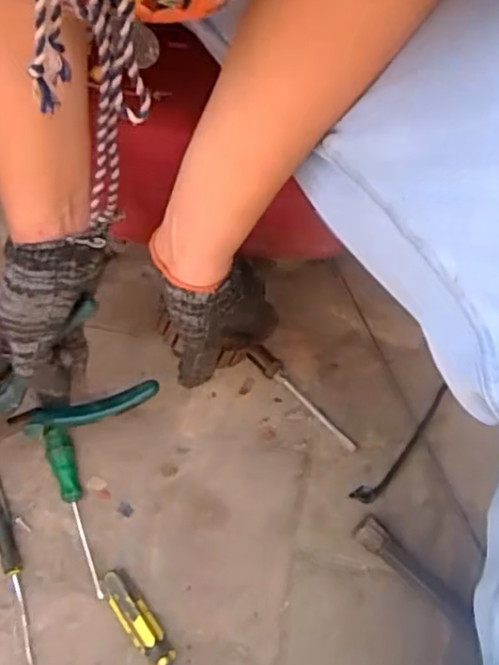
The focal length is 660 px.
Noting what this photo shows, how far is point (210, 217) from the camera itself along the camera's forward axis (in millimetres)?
405

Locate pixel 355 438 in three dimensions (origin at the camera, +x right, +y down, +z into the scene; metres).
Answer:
(0.096, 0.095, 0.597)

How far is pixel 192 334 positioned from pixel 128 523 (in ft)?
0.64

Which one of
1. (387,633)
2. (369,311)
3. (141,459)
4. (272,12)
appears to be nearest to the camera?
(272,12)

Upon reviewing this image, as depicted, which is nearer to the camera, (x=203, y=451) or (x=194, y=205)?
(x=194, y=205)

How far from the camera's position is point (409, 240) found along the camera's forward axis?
0.33m

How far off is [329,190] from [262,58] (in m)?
0.09

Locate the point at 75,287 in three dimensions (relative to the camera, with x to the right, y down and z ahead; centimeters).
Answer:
(-11.9, -3.1, 45.2)

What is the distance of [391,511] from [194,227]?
0.31 m

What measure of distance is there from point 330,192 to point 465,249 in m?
0.12

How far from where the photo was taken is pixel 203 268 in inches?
16.85

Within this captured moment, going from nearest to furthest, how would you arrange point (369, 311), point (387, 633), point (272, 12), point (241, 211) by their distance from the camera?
point (272, 12) < point (241, 211) < point (387, 633) < point (369, 311)

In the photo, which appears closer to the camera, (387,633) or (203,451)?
(387,633)

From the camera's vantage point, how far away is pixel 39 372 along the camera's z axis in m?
0.45

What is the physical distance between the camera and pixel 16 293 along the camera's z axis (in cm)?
43.4

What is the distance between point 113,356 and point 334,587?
0.28 metres

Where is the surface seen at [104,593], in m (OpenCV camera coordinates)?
(-0.115, 0.207, 0.529)

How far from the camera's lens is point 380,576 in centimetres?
54.5

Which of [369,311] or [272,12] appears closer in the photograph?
[272,12]

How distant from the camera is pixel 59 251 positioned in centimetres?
42.9

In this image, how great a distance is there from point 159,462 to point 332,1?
0.40 meters

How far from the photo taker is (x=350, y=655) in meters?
0.52

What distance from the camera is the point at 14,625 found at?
52.6 cm
